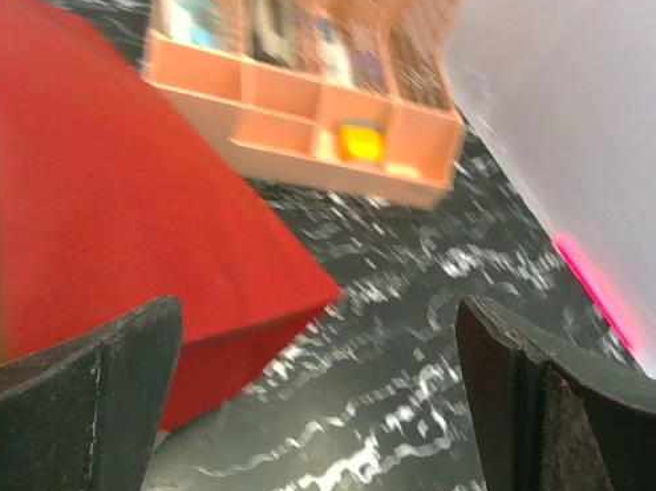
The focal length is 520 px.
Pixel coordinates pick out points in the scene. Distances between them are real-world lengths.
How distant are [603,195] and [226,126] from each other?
46.0cm

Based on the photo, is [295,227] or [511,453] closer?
[511,453]

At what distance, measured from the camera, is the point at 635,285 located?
61.1cm

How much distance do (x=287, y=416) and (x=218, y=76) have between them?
30.9 cm

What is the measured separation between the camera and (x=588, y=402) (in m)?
0.074

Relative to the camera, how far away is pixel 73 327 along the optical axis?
158 mm

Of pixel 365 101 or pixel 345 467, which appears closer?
pixel 345 467

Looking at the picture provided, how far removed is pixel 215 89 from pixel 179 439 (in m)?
0.312

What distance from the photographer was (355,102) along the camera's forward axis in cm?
53.5

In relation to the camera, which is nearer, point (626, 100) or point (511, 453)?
point (511, 453)

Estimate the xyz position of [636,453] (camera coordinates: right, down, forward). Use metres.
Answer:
(0.038, 0.025, 0.062)

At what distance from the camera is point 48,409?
0.081 m

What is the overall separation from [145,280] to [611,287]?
0.611 metres

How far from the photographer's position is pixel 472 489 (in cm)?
43.0

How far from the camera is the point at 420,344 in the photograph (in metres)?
0.494

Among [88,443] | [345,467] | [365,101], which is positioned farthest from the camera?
[365,101]

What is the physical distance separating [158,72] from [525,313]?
1.471 ft

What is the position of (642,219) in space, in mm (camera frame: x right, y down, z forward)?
(369, -30, 595)

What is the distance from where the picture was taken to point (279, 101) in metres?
0.522

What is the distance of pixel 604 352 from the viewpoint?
58.8 centimetres

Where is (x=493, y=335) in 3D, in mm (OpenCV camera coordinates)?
(37, 20, 116)

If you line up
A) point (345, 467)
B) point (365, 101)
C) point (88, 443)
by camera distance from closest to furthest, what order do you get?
1. point (88, 443)
2. point (345, 467)
3. point (365, 101)

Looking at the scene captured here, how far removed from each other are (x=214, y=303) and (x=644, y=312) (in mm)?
575
